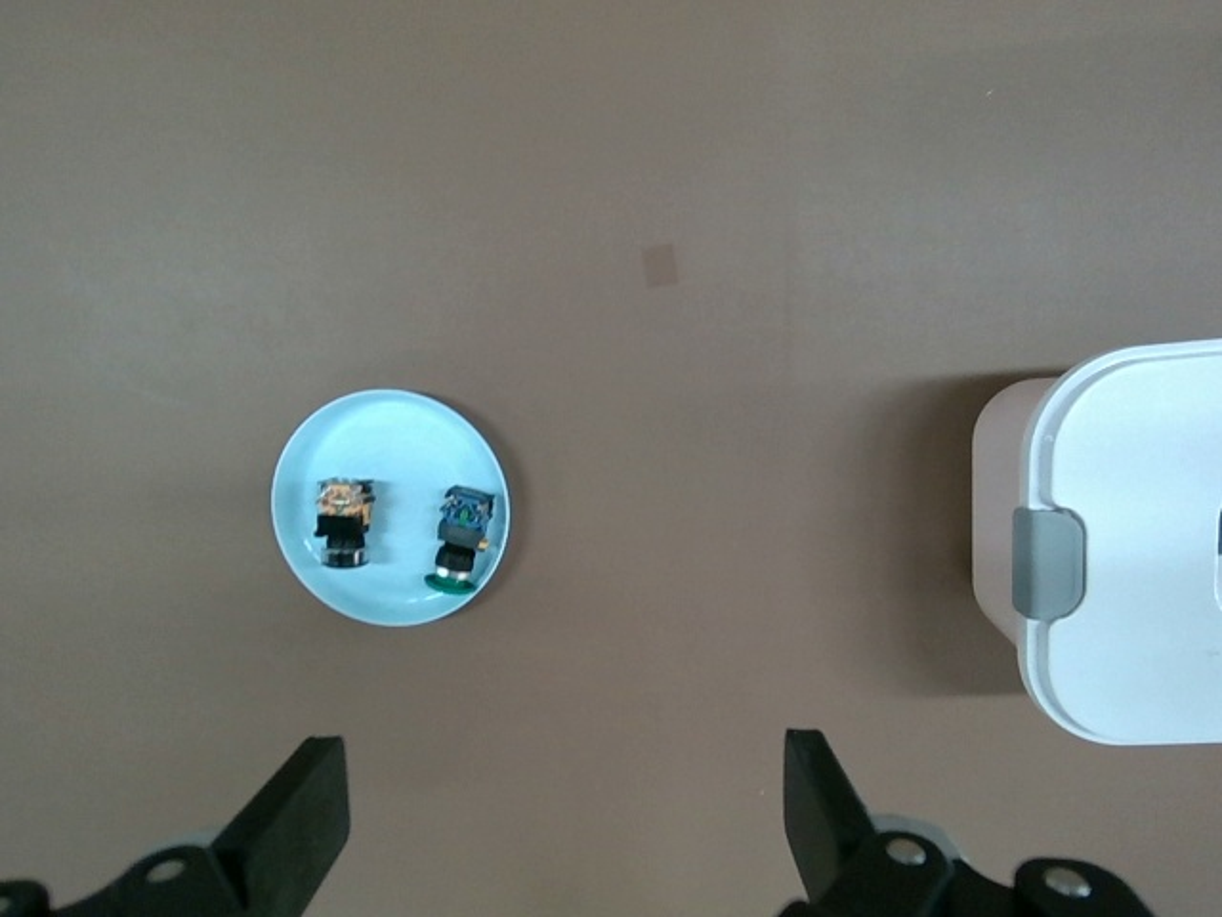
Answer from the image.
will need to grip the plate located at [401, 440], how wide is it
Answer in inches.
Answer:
~7.2 inches
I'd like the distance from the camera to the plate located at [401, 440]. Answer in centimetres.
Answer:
~57.3 centimetres
